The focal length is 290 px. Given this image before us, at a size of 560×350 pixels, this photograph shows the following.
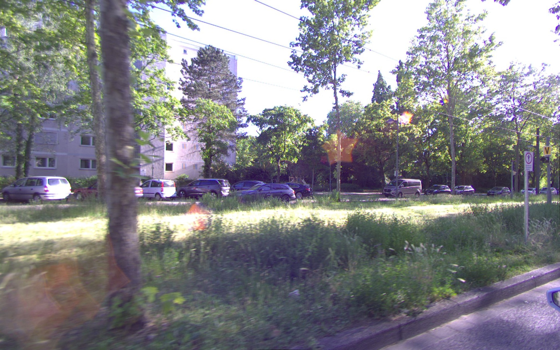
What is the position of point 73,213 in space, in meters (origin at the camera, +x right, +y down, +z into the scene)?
(-6.96, 1.17, 9.57)

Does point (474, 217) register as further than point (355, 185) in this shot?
No

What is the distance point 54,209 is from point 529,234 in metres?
13.7

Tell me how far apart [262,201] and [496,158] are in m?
58.8

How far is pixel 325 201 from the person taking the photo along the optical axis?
1579cm

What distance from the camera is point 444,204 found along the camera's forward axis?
1707 cm

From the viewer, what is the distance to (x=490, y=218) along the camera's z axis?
8059 millimetres

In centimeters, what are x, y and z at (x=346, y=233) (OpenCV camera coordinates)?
(144, 120, 639)

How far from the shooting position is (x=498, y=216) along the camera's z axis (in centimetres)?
850

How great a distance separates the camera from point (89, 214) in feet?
31.6

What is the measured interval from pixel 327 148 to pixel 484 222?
23412mm

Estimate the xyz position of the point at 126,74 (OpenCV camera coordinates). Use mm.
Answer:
(-1335, -847, 2464)

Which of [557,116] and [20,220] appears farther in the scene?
[557,116]

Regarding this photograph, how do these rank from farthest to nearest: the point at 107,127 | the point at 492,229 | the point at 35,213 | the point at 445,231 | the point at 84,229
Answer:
the point at 35,213, the point at 492,229, the point at 84,229, the point at 445,231, the point at 107,127

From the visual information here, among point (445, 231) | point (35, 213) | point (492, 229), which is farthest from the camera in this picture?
point (35, 213)

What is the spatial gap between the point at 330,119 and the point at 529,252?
246 feet

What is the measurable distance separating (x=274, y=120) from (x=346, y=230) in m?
23.2

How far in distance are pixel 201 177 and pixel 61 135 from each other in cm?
1731

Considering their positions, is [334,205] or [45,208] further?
[334,205]

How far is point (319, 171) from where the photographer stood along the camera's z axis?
60.4 metres

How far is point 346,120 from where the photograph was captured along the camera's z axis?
242 ft

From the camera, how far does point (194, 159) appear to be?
4230cm

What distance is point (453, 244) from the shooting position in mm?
5583
